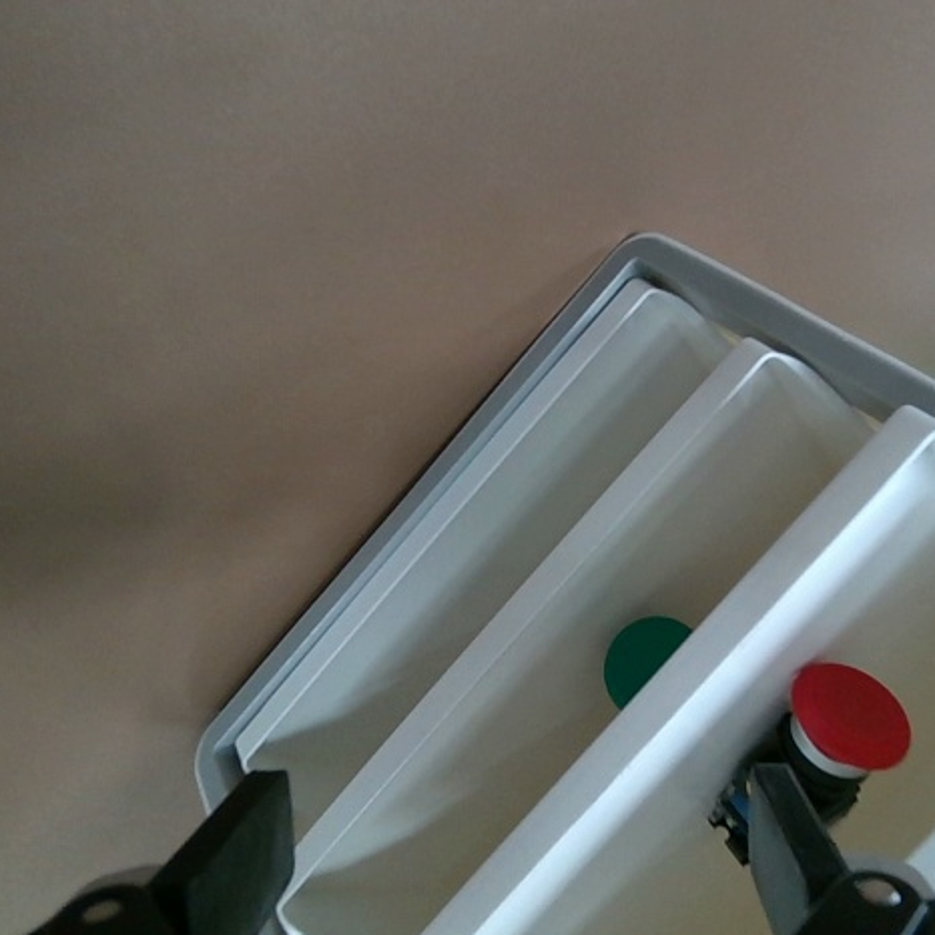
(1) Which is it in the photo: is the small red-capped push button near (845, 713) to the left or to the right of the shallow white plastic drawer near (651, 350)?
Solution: right
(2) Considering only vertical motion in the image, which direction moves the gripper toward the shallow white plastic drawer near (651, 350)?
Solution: up
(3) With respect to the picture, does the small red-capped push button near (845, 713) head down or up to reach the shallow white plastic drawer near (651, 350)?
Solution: up
